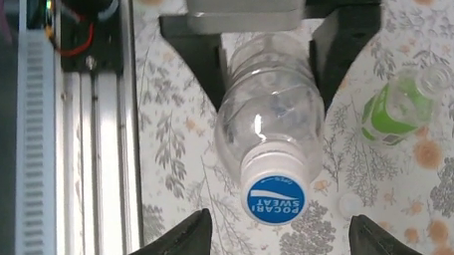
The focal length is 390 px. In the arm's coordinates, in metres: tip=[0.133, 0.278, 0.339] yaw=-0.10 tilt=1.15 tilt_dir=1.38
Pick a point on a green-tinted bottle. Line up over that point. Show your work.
Green-tinted bottle: at (399, 112)
Going straight down, the gripper lands at: (271, 229)
Gap right in the image ≈ 0.171 m
Gap up in the image ≈ 0.156 m
Image right, in the arm's axes = (cos(yaw), sin(yaw)) = (cos(-0.10), sin(-0.10)) = (0.995, -0.100)
Image up, in the arm's axes = (-sin(yaw), cos(yaw)) = (0.100, 0.995)
Move = gap right × image right + gap up × image up = 0.171 × (0.995, -0.100) + 0.156 × (0.100, 0.995) = (0.186, 0.138) m
New position = tip + move = (0.133, 0.278) + (0.186, 0.138) = (0.319, 0.416) m
Length of the move = √(0.186² + 0.138²) = 0.232 m
Already lined up (within 0.02 m)? 0.232 ≥ 0.02, so no
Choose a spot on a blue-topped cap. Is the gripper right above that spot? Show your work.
Blue-topped cap: at (275, 197)
Going straight down, the gripper lands at: (271, 229)
Gap right in the image ≈ 0.001 m
Gap up in the image ≈ 0.012 m
Image right, in the arm's axes = (cos(yaw), sin(yaw)) = (cos(-0.10), sin(-0.10)) = (0.995, -0.100)
Image up, in the arm's axes = (-sin(yaw), cos(yaw)) = (0.100, 0.995)
Move = gap right × image right + gap up × image up = 0.001 × (0.995, -0.100) + 0.012 × (0.100, 0.995) = (0.002, 0.012) m
New position = tip + move = (0.133, 0.278) + (0.002, 0.012) = (0.135, 0.290) m
Length of the move = √(0.002² + 0.012²) = 0.012 m
Lined up (within 0.02 m)? 0.012 < 0.02, so yes
